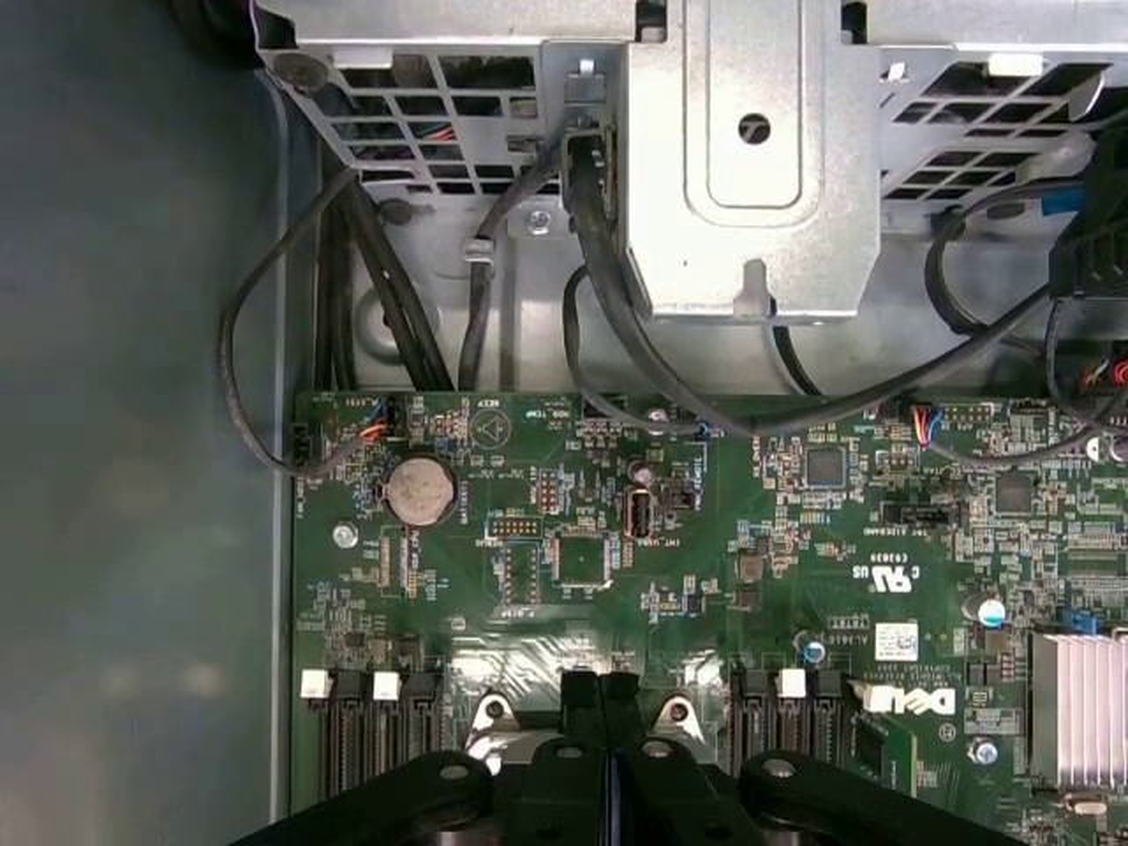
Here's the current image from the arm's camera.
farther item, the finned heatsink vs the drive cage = the finned heatsink
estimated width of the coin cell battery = 2.1 cm
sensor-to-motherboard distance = 21.2 cm
